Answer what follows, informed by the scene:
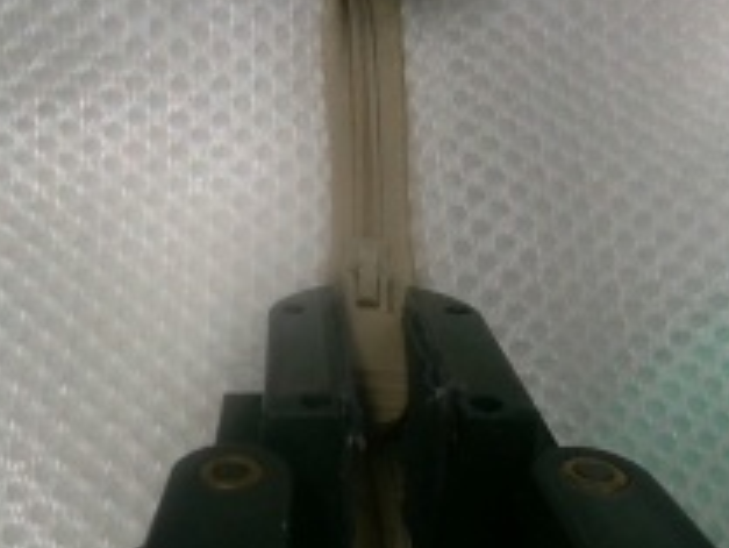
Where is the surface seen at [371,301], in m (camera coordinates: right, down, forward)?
(0.001, 0.004, 0.098)

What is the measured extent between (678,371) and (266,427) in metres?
0.077

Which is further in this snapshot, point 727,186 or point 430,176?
point 727,186

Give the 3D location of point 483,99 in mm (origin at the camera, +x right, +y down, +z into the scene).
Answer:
(19, -28, 126)

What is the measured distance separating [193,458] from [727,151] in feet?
0.337

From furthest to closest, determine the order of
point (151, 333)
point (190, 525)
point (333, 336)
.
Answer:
point (151, 333) > point (333, 336) > point (190, 525)

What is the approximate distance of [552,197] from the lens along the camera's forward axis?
12.5cm

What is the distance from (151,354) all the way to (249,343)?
1.7 centimetres

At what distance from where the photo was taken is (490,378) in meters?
0.078

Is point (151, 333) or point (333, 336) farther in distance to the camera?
point (151, 333)

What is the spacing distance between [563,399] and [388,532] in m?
0.039

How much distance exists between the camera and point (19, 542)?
95mm

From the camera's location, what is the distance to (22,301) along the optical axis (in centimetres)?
10.7

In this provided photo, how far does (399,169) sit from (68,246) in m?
0.050

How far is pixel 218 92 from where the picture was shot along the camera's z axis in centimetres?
11.6

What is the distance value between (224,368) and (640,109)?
79 millimetres

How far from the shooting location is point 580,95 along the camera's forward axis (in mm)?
129

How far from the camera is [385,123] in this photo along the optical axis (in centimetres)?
10.3

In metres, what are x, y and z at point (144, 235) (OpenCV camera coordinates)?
(-0.034, -0.006, 0.113)

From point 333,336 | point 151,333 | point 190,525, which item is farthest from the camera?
point 151,333

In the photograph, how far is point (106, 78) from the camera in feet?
0.373

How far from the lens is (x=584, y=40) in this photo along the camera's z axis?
0.430 ft

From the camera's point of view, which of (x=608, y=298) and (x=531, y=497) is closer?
(x=531, y=497)
